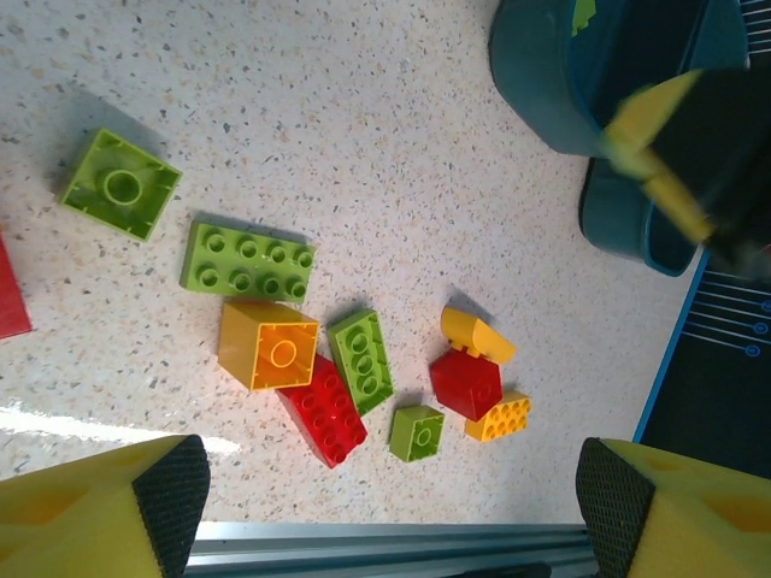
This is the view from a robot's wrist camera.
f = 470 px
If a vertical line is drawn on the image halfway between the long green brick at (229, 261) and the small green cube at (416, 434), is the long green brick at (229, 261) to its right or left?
Left.
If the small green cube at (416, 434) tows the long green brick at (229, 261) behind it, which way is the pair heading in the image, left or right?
Right.
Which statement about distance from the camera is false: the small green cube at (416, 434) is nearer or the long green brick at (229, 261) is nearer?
The small green cube is nearer.
